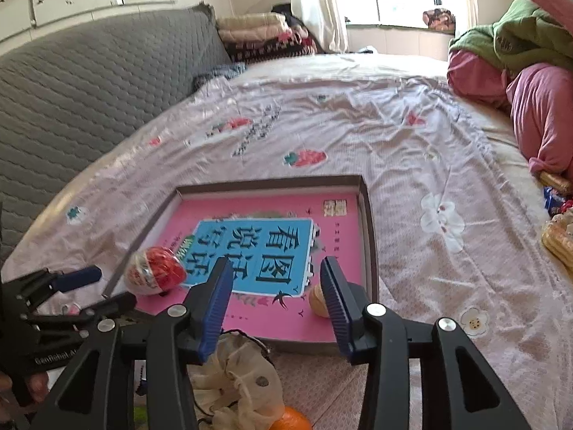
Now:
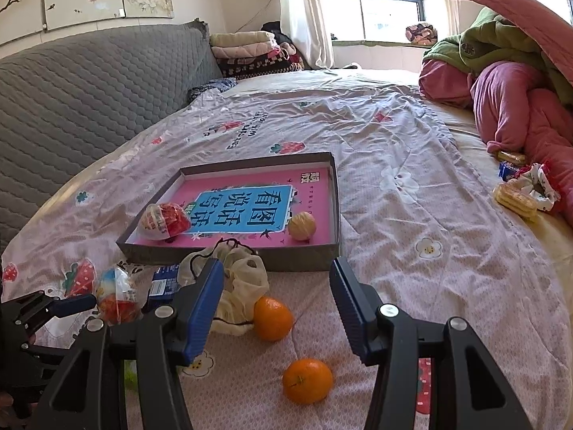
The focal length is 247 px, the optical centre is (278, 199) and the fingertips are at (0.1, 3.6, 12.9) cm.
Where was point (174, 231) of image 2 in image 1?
[166, 285]
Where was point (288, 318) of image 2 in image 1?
out of view
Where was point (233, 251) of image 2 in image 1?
[238, 351]
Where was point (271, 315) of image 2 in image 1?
out of view
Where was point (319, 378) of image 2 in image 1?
out of view
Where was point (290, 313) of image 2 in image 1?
[309, 419]
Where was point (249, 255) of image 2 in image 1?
[259, 358]
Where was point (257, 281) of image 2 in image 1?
[268, 412]
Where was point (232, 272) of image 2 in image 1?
[237, 381]
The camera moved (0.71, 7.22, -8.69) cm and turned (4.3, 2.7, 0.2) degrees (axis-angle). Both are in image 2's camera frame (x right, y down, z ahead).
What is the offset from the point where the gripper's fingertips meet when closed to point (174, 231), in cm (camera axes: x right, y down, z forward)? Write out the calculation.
In image 1: (166, 285)
Lens distortion: too large to triangulate
Depth by eye ≈ 32.1 cm
Right of the camera ≈ -14.6 cm
Down from the camera ≈ 4.3 cm
From the fingertips = (right, down, depth) − fingertips = (-14.6, 4.3, 32.1) − (0.1, 3.6, 12.9) = (-14.7, 0.7, 19.2) cm
Between the fingers? no
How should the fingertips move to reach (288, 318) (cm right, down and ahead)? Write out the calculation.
In image 1: out of view, so can't triangulate
Depth by eye ≈ 18.7 cm
Right of the camera ≈ 0.8 cm
Down from the camera ≈ 9.8 cm
From the fingertips = (right, down, depth) − fingertips = (0.8, 9.8, 18.7) − (0.1, 3.6, 12.9) = (0.7, 6.2, 5.8) cm
Between the fingers? no
